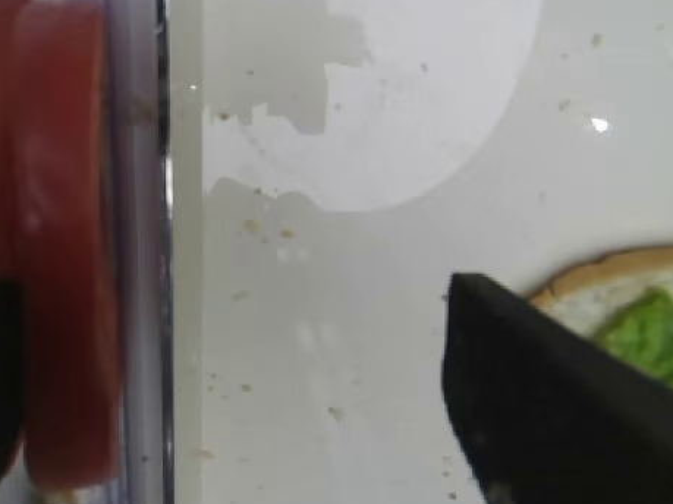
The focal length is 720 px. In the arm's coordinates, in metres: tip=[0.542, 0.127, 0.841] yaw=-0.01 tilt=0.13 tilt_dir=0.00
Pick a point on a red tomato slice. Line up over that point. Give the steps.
Red tomato slice: at (56, 90)
Spot straight below the gripper: (202, 188)
Error right in the picture ≈ -0.026 m
Error up in the picture ≈ 0.042 m
Picture right, in the arm's axes = (cos(yaw), sin(yaw)) = (cos(-0.01), sin(-0.01)) = (1.000, -0.010)
Picture up, in the arm's axes = (-sin(yaw), cos(yaw)) = (0.010, 1.000)
Move = error right × picture right + error up × picture up = -0.026 × (1.000, -0.010) + 0.042 × (0.010, 1.000) = (-0.026, 0.042) m
New position = tip + move = (0.542, 0.127) + (-0.026, 0.042) = (0.516, 0.169) m
Distance to move = √((-0.026)² + 0.042²) = 0.049 m
Already lined up (within 0.02 m)? 0.049 ≥ 0.02, so no
